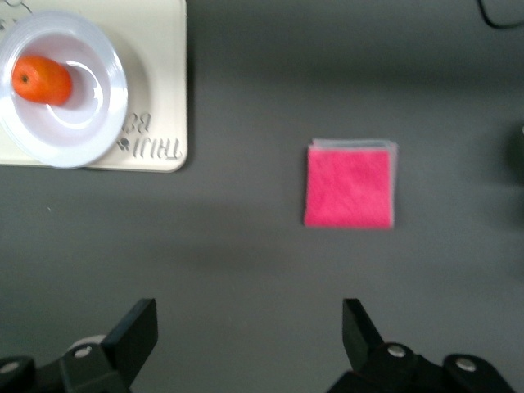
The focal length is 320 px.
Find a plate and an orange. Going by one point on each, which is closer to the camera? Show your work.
Plate: pixel (94, 132), depth ≈ 49.6 cm
Orange: pixel (41, 79), depth ≈ 43.7 cm
Depths: 43.7 < 49.6
Closer to the camera: orange
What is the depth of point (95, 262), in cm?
53.5
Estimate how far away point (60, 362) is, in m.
0.102
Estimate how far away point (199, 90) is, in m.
0.464
